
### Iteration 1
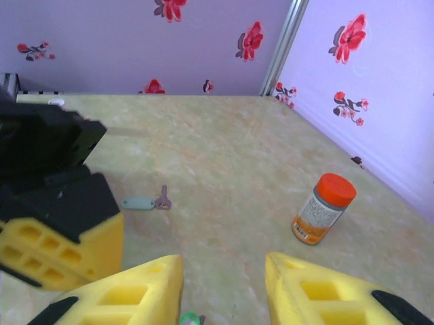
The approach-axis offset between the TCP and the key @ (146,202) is 26.9 cm.

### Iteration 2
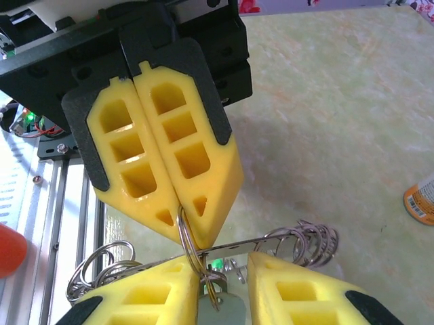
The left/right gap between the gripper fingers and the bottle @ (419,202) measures 24.0 cm to the right.
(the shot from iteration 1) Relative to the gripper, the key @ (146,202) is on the left.
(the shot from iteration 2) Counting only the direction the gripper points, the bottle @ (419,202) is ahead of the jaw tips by 19.7 cm.
